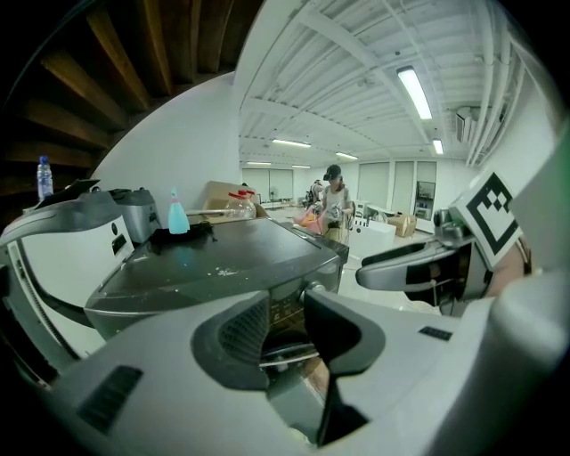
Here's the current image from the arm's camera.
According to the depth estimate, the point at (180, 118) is nine hundred fifty-one millimetres from the camera.
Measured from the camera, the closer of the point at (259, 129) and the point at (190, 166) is the point at (190, 166).
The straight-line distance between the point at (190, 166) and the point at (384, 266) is one thousand six hundred ninety-eight millimetres.
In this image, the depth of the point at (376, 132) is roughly two thousand seven hundred five millimetres.
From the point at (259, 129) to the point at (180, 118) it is two thousand six hundred four millimetres.
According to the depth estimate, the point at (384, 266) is one hundred twelve millimetres from the camera.
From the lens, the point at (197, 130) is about one thousand one hundred eight millimetres away.
